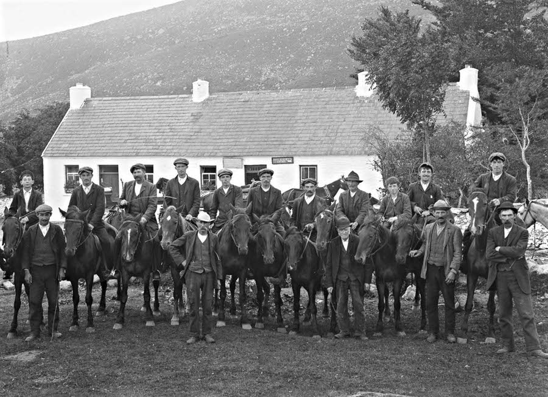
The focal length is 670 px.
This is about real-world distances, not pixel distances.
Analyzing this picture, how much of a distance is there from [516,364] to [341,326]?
9.69 feet

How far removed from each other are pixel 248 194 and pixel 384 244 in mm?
2921

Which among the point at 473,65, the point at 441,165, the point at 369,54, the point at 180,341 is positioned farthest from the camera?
the point at 473,65

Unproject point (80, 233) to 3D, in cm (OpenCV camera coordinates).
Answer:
(-332, 60, 1148)

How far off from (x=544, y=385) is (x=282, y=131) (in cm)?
2259

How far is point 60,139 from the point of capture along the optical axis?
32.8 meters

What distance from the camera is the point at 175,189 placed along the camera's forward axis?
13.2 meters

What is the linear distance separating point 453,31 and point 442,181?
16.2 meters

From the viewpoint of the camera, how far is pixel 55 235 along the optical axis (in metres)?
11.3

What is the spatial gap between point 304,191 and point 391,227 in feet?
12.4

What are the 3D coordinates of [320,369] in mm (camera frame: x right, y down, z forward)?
(642, 2364, 9219)

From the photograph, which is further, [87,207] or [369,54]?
[369,54]

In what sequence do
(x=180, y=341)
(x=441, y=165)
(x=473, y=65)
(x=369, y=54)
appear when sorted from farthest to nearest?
(x=473, y=65), (x=369, y=54), (x=441, y=165), (x=180, y=341)

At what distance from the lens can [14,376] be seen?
9.17 metres

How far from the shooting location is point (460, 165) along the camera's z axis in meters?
20.0

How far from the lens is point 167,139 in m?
31.5

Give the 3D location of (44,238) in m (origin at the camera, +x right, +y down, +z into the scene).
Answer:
(-3.83, 0.68, 11.15)

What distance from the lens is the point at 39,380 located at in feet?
29.5

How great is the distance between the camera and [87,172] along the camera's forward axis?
41.3 ft

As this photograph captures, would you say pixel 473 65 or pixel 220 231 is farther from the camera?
pixel 473 65

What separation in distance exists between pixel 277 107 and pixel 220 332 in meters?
21.4

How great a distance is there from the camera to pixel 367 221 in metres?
11.2
